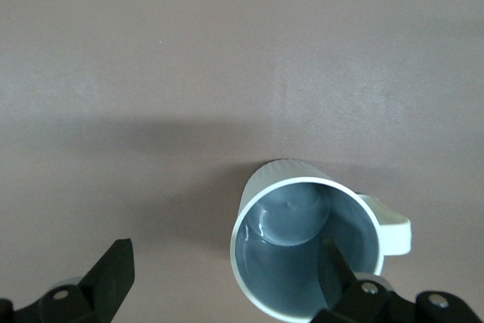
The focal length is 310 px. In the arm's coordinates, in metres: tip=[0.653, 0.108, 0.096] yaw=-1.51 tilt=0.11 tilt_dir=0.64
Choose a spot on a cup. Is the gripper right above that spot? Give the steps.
Cup: at (305, 254)
Going straight down, the gripper lands at: (225, 244)
Error right in the image ≈ 0.051 m
Error up in the image ≈ -0.036 m
Image right, in the arm's axes = (cos(yaw), sin(yaw)) = (cos(-1.51), sin(-1.51)) = (0.061, -0.998)
Image up, in the arm's axes = (-sin(yaw), cos(yaw)) = (0.998, 0.061)
Move = error right · image right + error up · image up = 0.051 · (0.061, -0.998) + (-0.036) · (0.998, 0.061) = (-0.033, -0.053) m
New position = tip + move = (0.653, 0.108) + (-0.033, -0.053) = (0.620, 0.055) m
Length of the move = √((-0.033)² + (-0.053)²) = 0.062 m
Lined up (within 0.02 m)? 0.062 ≥ 0.02, so no
